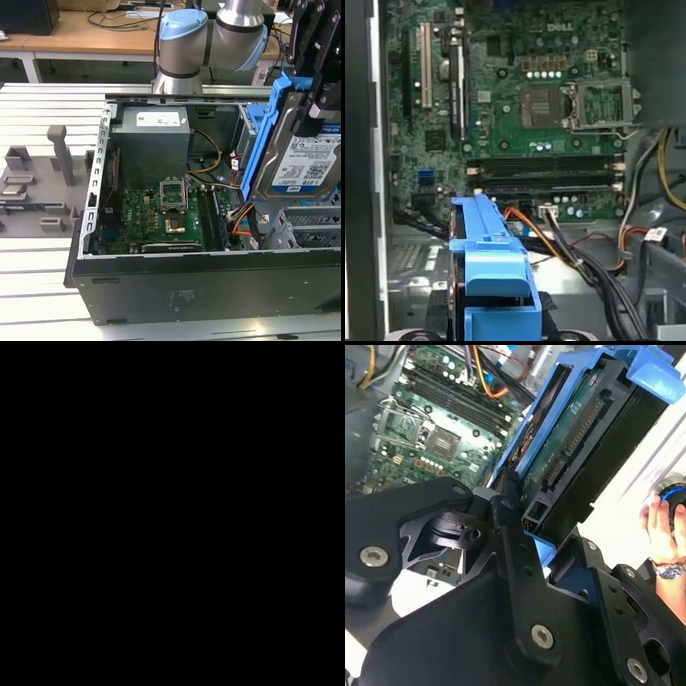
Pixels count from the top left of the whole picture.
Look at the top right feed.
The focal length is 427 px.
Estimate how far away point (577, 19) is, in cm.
44.3
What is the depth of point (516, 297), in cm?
12.3
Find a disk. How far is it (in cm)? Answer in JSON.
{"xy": [494, 277], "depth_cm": 11.7}
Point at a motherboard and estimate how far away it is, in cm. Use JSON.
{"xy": [526, 99], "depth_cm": 44.2}
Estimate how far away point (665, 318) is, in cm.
35.7
